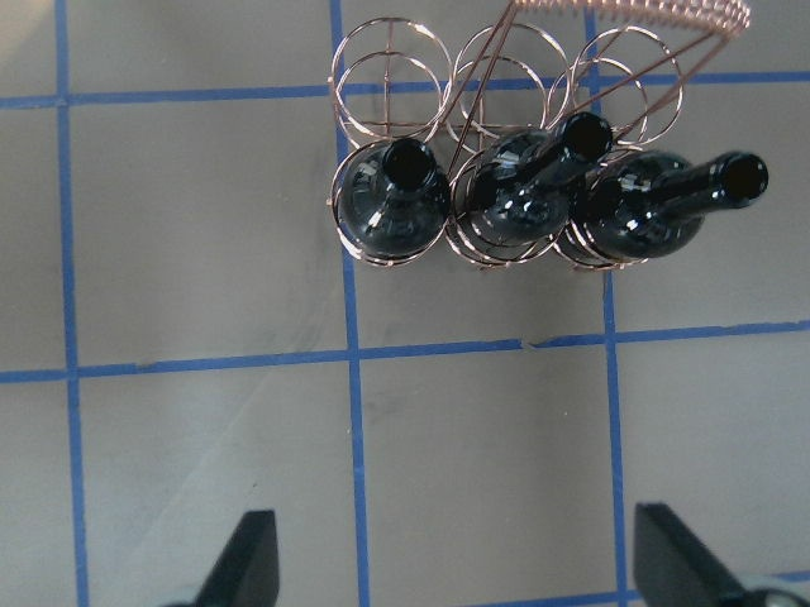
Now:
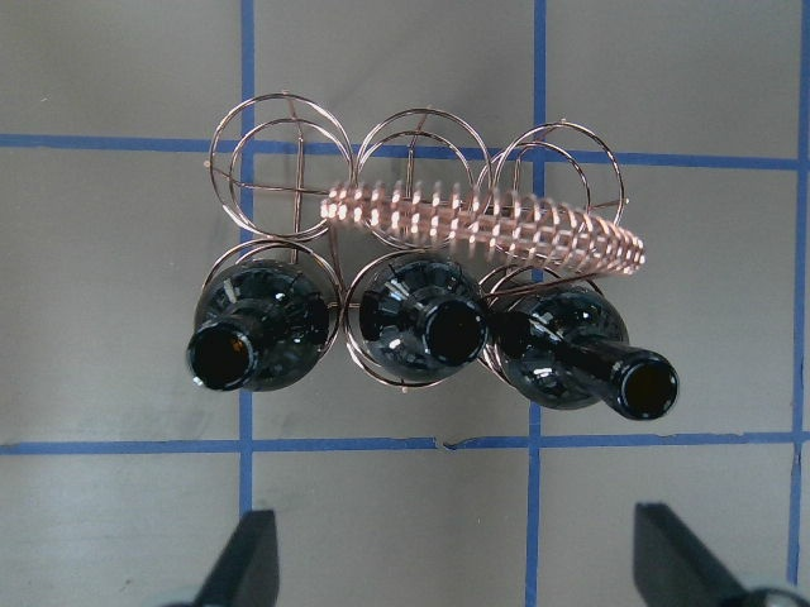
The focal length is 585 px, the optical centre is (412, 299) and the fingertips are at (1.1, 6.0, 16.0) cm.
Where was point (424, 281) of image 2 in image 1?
[527, 144]
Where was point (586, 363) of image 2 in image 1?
[679, 189]
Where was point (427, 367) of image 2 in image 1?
[533, 222]
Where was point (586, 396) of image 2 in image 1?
[676, 236]
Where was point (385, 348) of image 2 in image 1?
[501, 210]
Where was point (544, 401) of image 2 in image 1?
[636, 251]
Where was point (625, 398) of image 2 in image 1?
[727, 189]
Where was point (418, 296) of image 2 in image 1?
[527, 154]
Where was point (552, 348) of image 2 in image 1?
[644, 195]
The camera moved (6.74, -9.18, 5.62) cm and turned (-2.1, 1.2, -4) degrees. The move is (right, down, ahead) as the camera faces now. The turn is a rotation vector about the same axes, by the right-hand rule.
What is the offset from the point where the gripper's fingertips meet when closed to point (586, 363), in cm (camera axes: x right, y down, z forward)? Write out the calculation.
Match in image 1: (679, 189)
Lens distortion: small
Corrected for the turn = (679, 189) rotated by (2.1, -1.2, 4) degrees = (674, 186)
Disparity in y = 186 - 363 = -177 px
Pixels from centre = 186 - 299 = -113 px
Depth = (focal length · move down - pixels from centre · move ahead) / disparity = (585 · (-9.18) - (-113) · 5.62) / (-177) = (-5370.3 - (-635.06)) / (-177) = -4735.24 / (-177) = 26.8 cm
Right of the camera = (x - centre x) · depth / focal length = (586 - 412) · 26.8 / 585 = 8.0 cm
Down from the camera = (y - centre y) · depth / focal length = (363 - 299) · 26.8 / 585 = 2.9 cm
From the fingertips = (right, down, depth) - fingertips = (8.0, 2.9, 26.8) - (1.1, 6.0, 16.0) = (6.9, -3.1, 10.8) cm
Between the fingers? no
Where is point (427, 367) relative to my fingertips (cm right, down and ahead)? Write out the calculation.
Match in image 1: (533, 222)
Lens distortion: small
Corrected for the turn = (533, 222) rotated by (2.1, -1.2, 4) degrees = (527, 209)
Disparity in y = 209 - 367 = -158 px
Pixels from centre = 209 - 299 = -90 px
Depth = (focal length · move down - pixels from centre · move ahead) / disparity = (585 · (-9.18) - (-90) · 5.62) / (-158) = (-5370.3 - (-505.8)) / (-158) = -4864.5 / (-158) = 30.8 cm
Right of the camera = (x - centre x) · depth / focal length = (427 - 412) · 30.8 / 585 = 0.8 cm
Down from the camera = (y - centre y) · depth / focal length = (367 - 299) · 30.8 / 585 = 3.6 cm
From the fingertips = (right, down, depth) - fingertips = (0.8, 3.6, 30.8) - (1.1, 6.0, 16.0) = (-0.3, -2.4, 14.8) cm
Between the fingers? no
